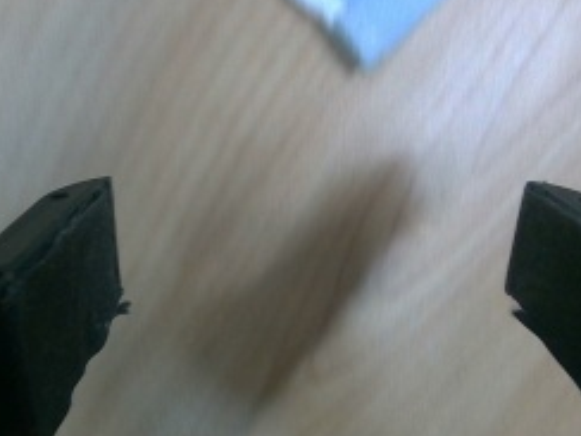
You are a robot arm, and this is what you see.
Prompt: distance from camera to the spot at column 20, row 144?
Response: Roughly 121 mm from the viewpoint.

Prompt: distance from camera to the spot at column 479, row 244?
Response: Roughly 134 mm from the viewpoint.

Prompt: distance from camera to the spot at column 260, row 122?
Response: Roughly 124 mm from the viewpoint.

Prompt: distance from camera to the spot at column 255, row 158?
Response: Roughly 125 mm from the viewpoint.

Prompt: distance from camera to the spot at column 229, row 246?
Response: Roughly 129 mm from the viewpoint.

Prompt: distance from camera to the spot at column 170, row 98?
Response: Roughly 122 mm from the viewpoint.

